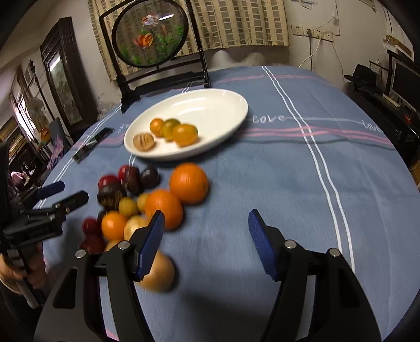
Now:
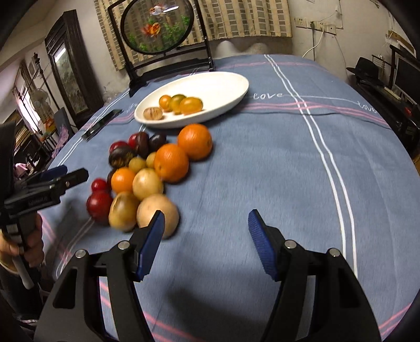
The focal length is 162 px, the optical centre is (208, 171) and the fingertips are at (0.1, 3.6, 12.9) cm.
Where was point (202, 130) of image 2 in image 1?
[196, 172]
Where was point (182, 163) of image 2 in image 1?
[175, 212]
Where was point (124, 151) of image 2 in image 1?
[113, 190]
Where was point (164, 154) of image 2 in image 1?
[155, 201]
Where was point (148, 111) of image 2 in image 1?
[138, 139]
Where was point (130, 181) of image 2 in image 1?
[121, 230]
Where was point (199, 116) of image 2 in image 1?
[193, 149]
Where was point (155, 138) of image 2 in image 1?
[146, 174]
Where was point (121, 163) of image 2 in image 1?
[111, 203]
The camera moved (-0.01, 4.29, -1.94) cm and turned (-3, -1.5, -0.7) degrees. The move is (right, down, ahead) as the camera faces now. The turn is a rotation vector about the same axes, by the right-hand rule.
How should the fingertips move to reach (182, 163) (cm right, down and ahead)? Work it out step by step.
In image 1: (175, 212)
Lens distortion: small
Corrected for the turn = (175, 212) rotated by (3, 1.5, 0.7) degrees = (179, 203)
Parallax in y = 203 - 163 = 40 px
Pixels from centre = 203 - 171 = 32 px
Depth = (focal length * move down - pixels from centre * move ahead) / parallax = (162 * 4.29 - 32 * (-1.94)) / 40 = (694.98 - (-62.08)) / 40 = 757.06 / 40 = 18.9 cm
Right of the camera = (x - centre x) * depth / focal length = (182 - 208) * 18.9 / 162 = -3.0 cm
Down from the camera = (y - centre y) * depth / focal length = (163 - 171) * 18.9 / 162 = -0.9 cm
From the fingertips = (right, down, depth) - fingertips = (-3.0, -0.9, 18.9) - (0.1, 3.6, 12.9) = (-3.1, -4.5, 6.0) cm
If I closed now, would that point be between the fingertips? no
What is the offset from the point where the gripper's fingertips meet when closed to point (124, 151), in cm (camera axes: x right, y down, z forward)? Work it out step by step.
In image 1: (113, 190)
Lens distortion: too large to triangulate
Depth by eye ~ 21.2 cm
Right of the camera ~ -12.1 cm
Down from the camera ~ -2.9 cm
From the fingertips = (right, down, depth) - fingertips = (-12.1, -2.9, 21.2) - (0.1, 3.6, 12.9) = (-12.2, -6.5, 8.3) cm
If I closed now, would that point be between the fingertips? no
